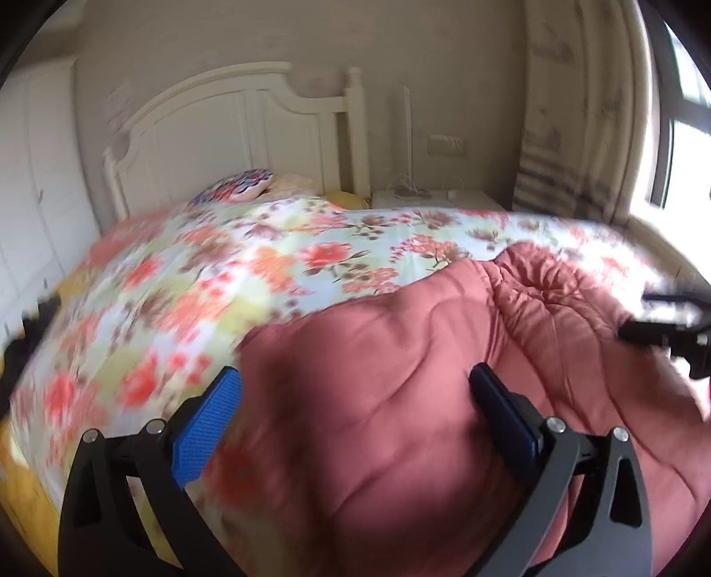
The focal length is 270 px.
Estimate the distance between the camera and the point at (270, 243).
Answer: 40 cm
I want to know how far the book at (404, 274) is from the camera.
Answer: Book not visible
what is the distance from camera to the point at (477, 76) minus the distance to the flowered bedspread at (266, 267)
Answer: 46 cm
